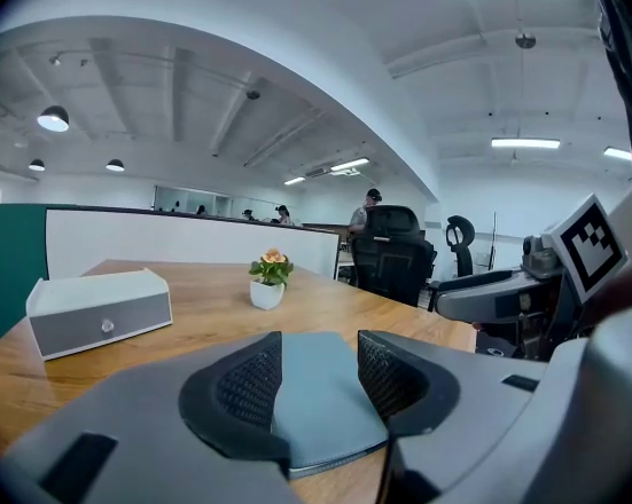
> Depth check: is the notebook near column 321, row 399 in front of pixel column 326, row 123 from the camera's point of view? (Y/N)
Y
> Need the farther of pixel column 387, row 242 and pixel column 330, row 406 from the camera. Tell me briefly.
It would be pixel column 387, row 242.
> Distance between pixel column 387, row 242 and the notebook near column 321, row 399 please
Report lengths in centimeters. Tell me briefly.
My estimate is 86.9 centimeters.
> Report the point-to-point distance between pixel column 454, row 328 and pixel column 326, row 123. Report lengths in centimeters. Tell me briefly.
I'd say 413.7 centimeters.
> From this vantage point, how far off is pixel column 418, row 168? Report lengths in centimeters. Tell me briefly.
I'd say 251.4 centimeters.
